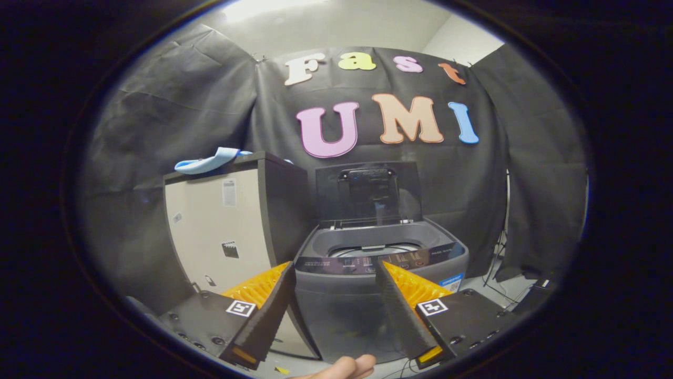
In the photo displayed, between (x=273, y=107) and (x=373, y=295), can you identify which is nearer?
(x=373, y=295)

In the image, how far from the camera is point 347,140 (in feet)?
2.44

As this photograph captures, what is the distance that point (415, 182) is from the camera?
536mm

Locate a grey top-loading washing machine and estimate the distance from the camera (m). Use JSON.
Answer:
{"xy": [367, 284], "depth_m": 0.266}

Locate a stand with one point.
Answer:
[499,258]

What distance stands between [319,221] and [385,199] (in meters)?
0.23

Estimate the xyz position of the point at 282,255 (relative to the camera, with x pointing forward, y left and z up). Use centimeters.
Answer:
(29.7, 11.1, -12.9)

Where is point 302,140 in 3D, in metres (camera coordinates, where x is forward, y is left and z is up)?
(0.781, 0.186, 0.312)

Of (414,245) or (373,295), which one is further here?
(414,245)

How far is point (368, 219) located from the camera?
21.90 inches

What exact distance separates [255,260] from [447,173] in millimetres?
851

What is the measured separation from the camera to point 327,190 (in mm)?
571

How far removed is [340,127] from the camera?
74.2 centimetres

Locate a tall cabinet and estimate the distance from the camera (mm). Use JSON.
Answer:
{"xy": [231, 232], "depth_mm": 278}

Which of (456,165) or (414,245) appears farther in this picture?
(456,165)

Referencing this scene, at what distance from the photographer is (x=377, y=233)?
1.741ft

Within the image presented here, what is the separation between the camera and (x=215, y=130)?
0.56m

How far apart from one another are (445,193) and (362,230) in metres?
0.50

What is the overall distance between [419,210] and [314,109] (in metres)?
0.70

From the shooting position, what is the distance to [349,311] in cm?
27.5
